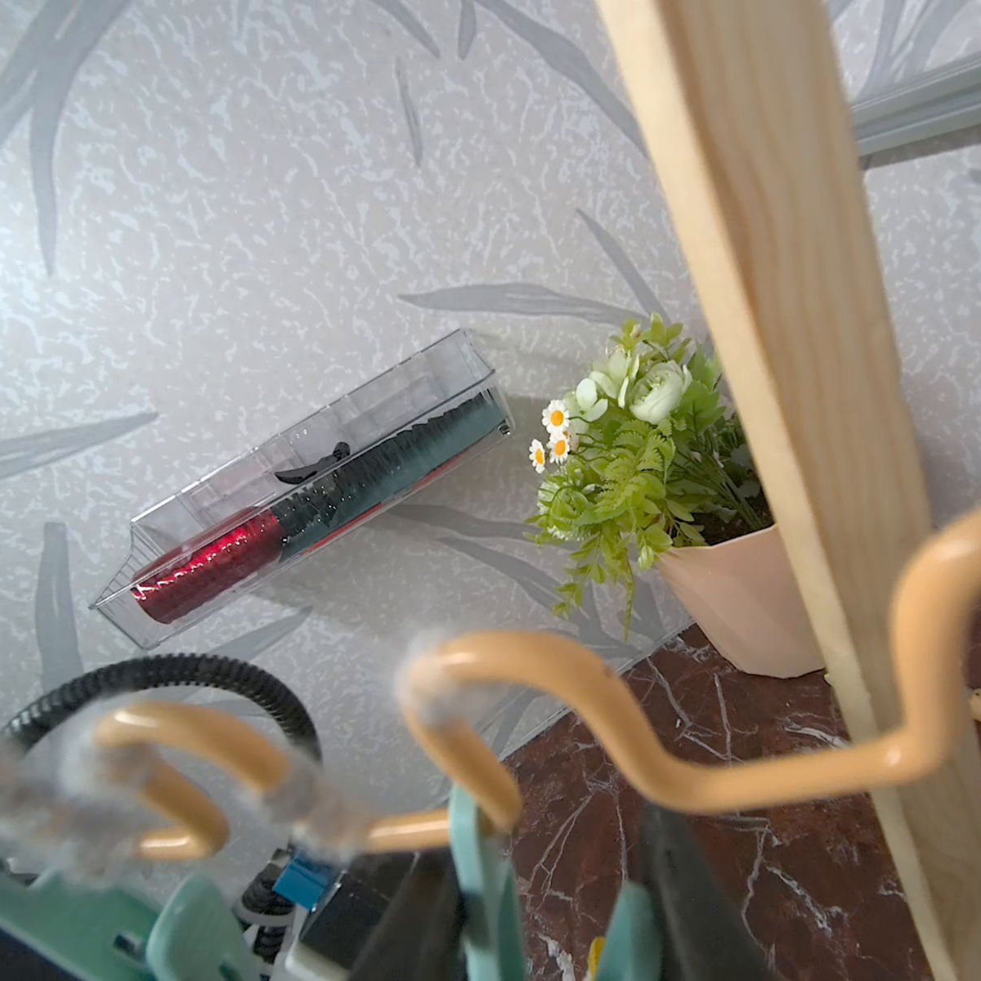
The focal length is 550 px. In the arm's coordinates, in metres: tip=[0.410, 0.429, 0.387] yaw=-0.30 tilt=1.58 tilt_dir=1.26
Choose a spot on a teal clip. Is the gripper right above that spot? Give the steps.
Teal clip: at (494, 942)
Where the gripper would land: (558, 808)
Offset right in the image ≈ -0.007 m
Offset up in the image ≈ -0.020 m
Image right, in the arm's axes = (cos(yaw), sin(yaw)) = (cos(-0.30), sin(-0.30)) = (0.955, -0.296)
Image up, in the arm's axes = (-sin(yaw), cos(yaw)) = (0.296, 0.955)
Move = offset right × image right + offset up × image up = -0.007 × (0.955, -0.296) + (-0.020) × (0.296, 0.955) = (-0.013, -0.017) m
New position = tip + move = (0.410, 0.429) + (-0.013, -0.017) = (0.397, 0.412) m
Distance to move = √((-0.013)² + (-0.017)²) = 0.021 m
Lined up (within 0.02 m)? 0.021 ≥ 0.02, so no
